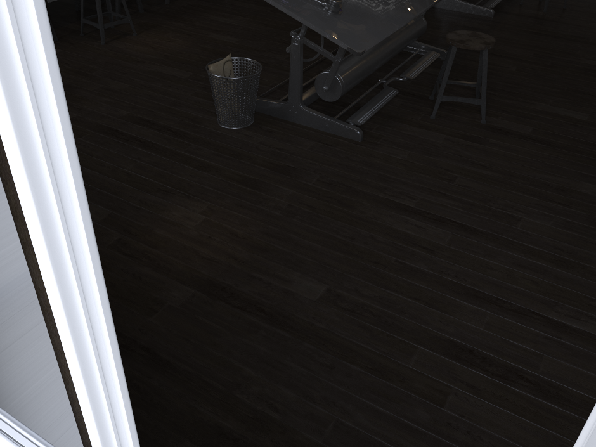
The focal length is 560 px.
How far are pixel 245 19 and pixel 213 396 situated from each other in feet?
14.3

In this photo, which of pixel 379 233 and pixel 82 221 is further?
pixel 379 233

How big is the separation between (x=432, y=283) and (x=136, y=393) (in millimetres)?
1294

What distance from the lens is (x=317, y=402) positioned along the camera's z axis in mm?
1979

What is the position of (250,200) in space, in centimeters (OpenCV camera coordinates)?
(-25, -12, 295)

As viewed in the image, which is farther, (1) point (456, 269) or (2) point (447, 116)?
(2) point (447, 116)

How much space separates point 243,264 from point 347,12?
68.3 inches

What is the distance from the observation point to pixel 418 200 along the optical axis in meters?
2.99

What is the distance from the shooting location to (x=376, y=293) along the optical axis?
242cm

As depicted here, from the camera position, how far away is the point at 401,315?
2.32 m

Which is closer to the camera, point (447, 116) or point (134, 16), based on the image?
point (447, 116)

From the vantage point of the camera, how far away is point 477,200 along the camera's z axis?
9.88 ft

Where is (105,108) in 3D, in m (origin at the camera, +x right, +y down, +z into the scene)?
(-1.31, -0.78, 3.77)

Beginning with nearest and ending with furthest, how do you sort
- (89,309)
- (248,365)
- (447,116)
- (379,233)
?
(89,309) < (248,365) < (379,233) < (447,116)

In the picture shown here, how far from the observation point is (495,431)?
75.3 inches

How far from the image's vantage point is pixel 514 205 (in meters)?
2.98

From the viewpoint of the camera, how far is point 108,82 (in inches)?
162

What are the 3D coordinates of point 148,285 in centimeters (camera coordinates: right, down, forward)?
(-64, 26, 242)

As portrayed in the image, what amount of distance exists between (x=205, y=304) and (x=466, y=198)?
153 cm

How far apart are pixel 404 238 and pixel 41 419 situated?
80.9 inches

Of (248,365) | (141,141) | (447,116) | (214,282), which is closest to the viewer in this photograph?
(248,365)

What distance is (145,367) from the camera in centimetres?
207

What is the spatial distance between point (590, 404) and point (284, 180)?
1.78 m
